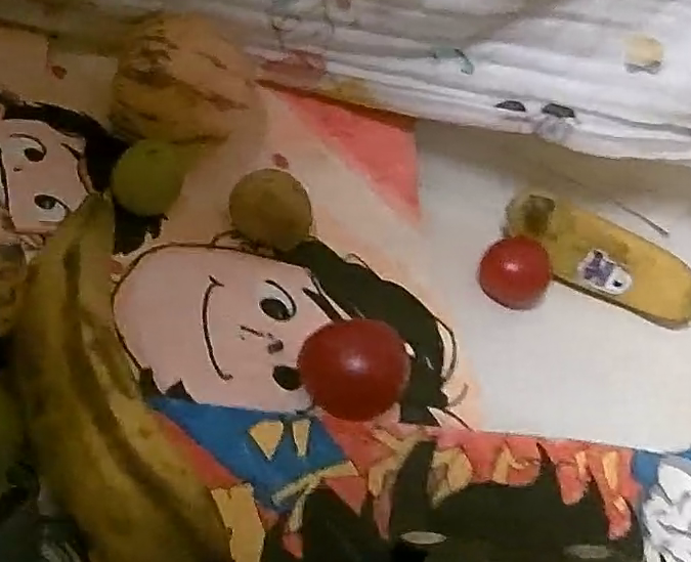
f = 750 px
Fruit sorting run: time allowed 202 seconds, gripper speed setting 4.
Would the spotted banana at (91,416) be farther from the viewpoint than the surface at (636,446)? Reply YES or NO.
NO.

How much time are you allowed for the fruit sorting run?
You are allowed 202 seconds for the run.

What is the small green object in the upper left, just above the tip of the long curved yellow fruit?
It is a round green fruit that looks like a lime.

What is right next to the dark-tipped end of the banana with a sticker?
A small round red fruit

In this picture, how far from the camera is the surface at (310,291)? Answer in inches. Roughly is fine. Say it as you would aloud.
Ten inches.

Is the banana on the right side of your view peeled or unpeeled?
The banana on the right is unpeeled.

